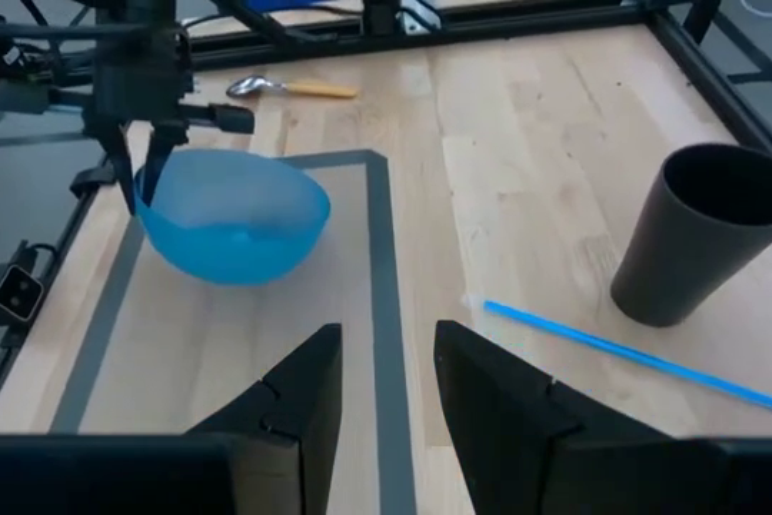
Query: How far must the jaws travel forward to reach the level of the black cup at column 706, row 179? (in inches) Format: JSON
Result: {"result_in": 8.8}
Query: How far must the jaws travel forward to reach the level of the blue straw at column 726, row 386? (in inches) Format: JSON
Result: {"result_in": 7.1}
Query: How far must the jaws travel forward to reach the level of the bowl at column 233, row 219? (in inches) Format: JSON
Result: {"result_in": 14.3}
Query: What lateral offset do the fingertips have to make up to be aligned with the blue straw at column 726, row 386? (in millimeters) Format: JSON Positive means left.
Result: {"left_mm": -266}
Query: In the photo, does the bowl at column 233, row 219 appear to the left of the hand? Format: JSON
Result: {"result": true}
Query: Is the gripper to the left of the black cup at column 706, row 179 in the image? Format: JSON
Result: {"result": true}
